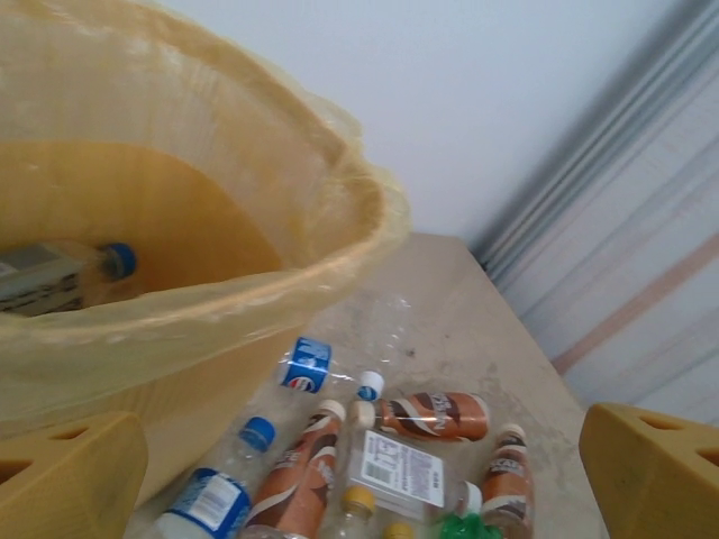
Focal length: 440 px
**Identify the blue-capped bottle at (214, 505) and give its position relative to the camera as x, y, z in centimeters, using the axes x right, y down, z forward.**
(-10.6, 17.9, 32.6)

